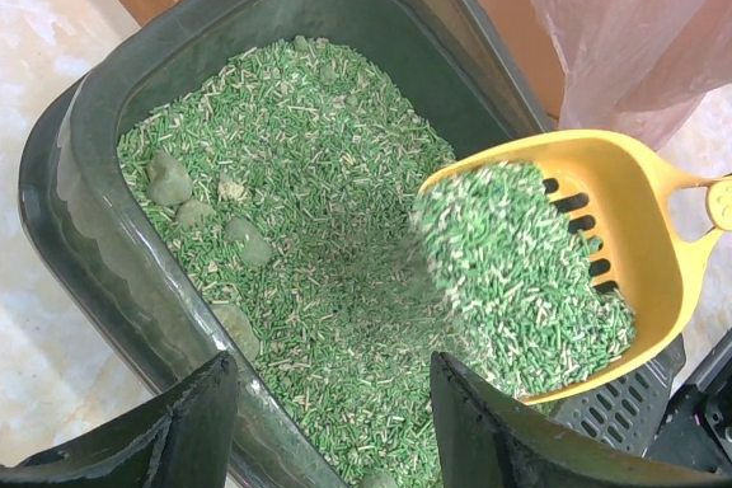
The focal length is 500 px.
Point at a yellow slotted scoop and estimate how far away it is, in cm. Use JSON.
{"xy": [657, 268], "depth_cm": 21.0}
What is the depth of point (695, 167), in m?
0.48
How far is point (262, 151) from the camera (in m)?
0.30
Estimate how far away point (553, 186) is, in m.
0.22
